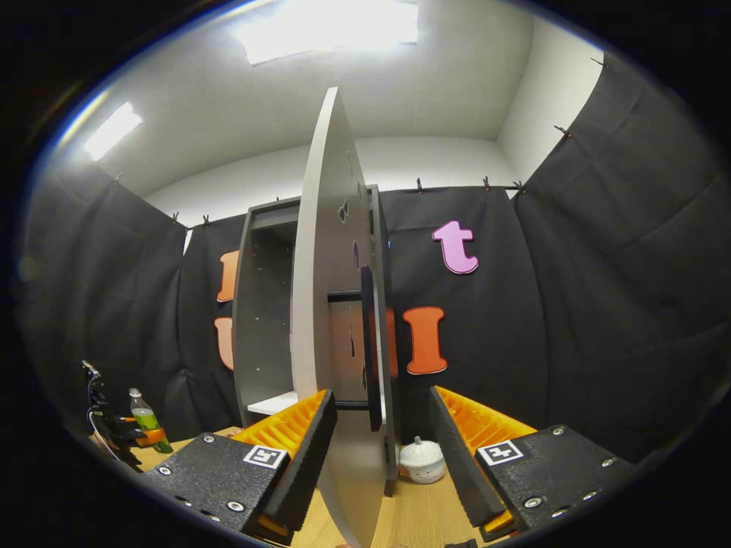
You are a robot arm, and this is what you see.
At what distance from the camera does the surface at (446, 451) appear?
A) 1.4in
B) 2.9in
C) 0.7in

B

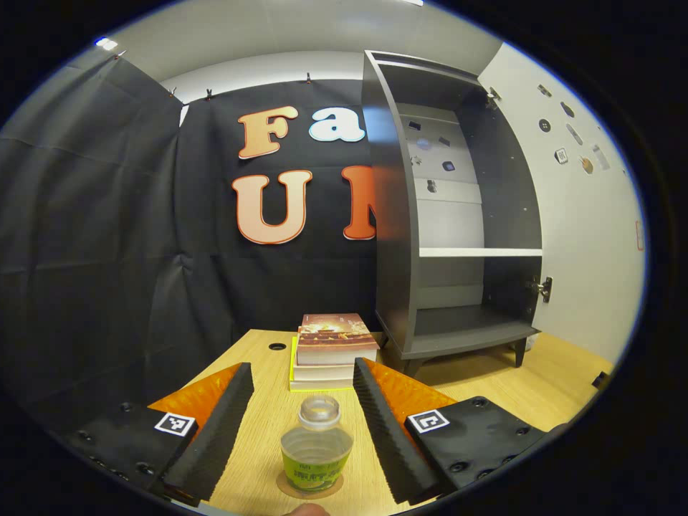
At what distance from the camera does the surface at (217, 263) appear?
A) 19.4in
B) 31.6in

B

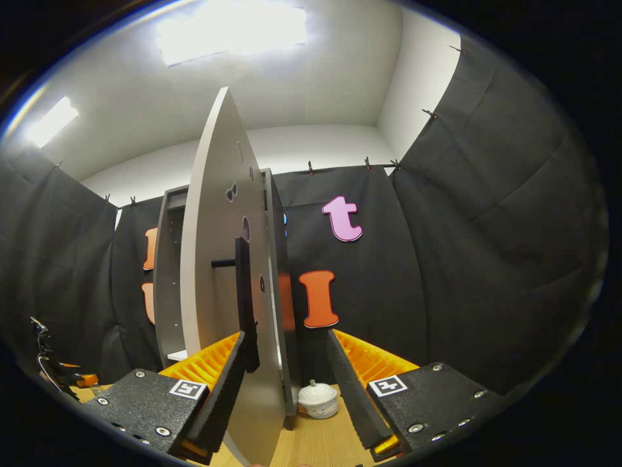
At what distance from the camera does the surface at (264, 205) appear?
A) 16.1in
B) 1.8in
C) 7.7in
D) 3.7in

A

